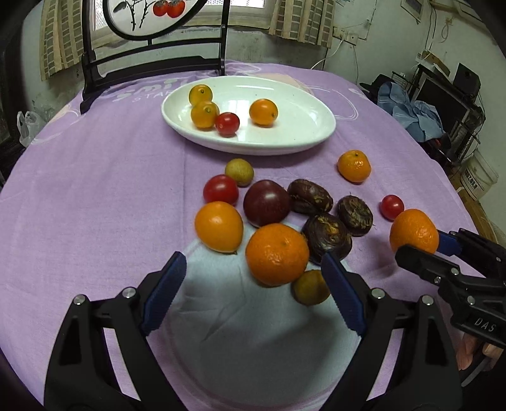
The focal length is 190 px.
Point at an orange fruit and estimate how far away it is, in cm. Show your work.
Position in the image: (276, 250)
Endpoints: (267, 224), (287, 283)
Apparent size = √((287 − 267)² + (283 − 224)²) = 62 px
Physical size ≈ 4.2 cm
Distance from the camera = focal length × physical size / apparent size = 190 × 4.2 / 62 = 12.9 cm
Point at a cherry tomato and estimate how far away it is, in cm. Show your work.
Position in the image: (222, 187)
Endpoints: (204, 187), (238, 190)
Apparent size = √((238 − 204)² + (190 − 187)²) = 34 px
Physical size ≈ 2.9 cm
Distance from the camera = focal length × physical size / apparent size = 190 × 2.9 / 34 = 16.2 cm
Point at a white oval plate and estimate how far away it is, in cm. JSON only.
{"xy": [304, 123], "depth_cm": 27.9}
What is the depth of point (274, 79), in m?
0.382
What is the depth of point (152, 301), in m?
0.067
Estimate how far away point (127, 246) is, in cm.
13.5
